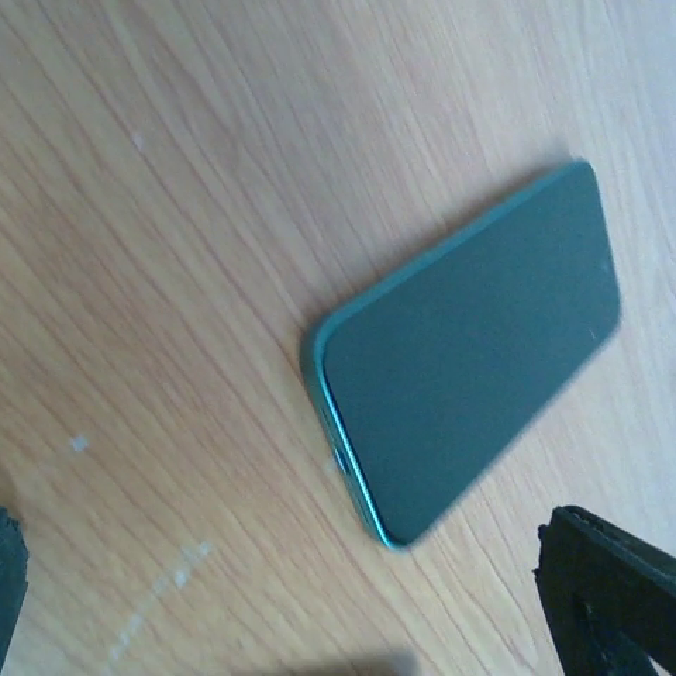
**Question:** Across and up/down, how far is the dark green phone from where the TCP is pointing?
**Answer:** In the plane perpendicular to the gripper's axis, the tool must move to align with the dark green phone by 5.4 cm to the right and 0.3 cm up.

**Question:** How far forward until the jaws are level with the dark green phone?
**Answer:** Along the gripper's pointing direction, the dark green phone lies ahead of the fingertips by 7.2 cm.

